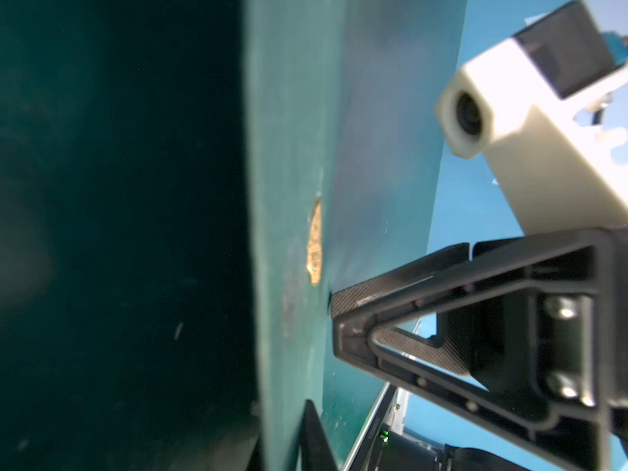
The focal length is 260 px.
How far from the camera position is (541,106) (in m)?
0.098

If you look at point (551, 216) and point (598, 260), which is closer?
point (598, 260)

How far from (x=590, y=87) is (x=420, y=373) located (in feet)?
0.350

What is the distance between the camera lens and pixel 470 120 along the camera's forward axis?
115 mm

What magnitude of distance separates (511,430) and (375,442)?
265mm

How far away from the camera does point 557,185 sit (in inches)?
3.93

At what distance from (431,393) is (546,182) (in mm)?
82

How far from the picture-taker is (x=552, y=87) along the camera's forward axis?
0.100 meters

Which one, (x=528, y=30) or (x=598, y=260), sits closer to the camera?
(x=598, y=260)

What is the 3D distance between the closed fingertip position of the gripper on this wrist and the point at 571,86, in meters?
0.140

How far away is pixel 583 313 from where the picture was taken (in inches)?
3.10

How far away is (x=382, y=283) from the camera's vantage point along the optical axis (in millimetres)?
126

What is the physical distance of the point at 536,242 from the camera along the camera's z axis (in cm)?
9.0

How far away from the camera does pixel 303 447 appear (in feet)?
0.224

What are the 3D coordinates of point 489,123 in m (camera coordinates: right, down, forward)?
(0.062, -0.037, 0.104)

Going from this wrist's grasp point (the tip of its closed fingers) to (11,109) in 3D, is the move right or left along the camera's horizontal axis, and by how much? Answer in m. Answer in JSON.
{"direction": "left", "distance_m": 0.039}

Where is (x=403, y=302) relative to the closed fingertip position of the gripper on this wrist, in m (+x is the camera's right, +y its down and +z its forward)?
(0.042, -0.034, 0.011)

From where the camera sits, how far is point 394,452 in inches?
11.33

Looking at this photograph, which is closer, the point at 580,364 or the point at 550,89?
the point at 580,364

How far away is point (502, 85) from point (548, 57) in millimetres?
16

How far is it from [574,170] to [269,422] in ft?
0.428

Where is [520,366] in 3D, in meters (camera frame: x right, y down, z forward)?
(0.069, 0.041, 0.092)

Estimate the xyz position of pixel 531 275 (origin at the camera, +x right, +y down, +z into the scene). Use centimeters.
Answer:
(6.9, 1.2, 8.9)

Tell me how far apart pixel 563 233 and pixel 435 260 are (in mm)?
45

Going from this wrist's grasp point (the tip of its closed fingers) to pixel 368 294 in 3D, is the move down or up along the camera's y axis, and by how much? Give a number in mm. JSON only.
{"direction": "up", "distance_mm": 31}
